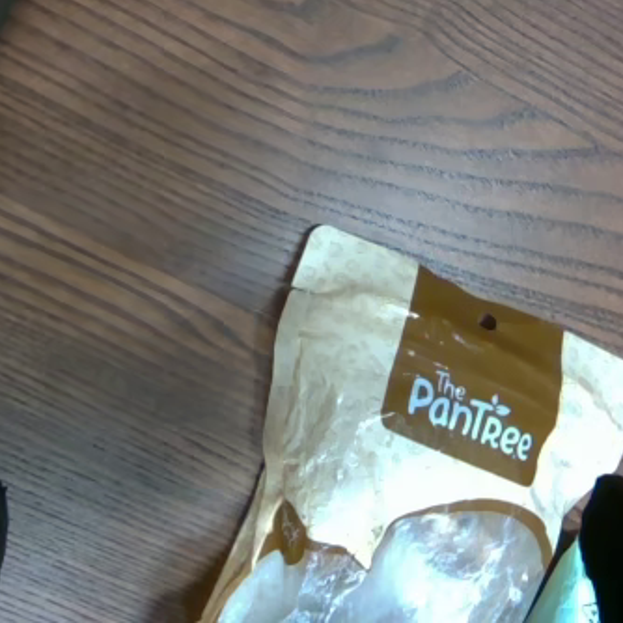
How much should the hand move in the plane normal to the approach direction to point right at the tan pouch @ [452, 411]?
Right: 6.0 cm, down: 6.2 cm.

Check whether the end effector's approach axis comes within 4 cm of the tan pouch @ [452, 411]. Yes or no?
No.

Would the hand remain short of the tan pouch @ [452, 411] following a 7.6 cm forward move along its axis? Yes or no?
Yes.

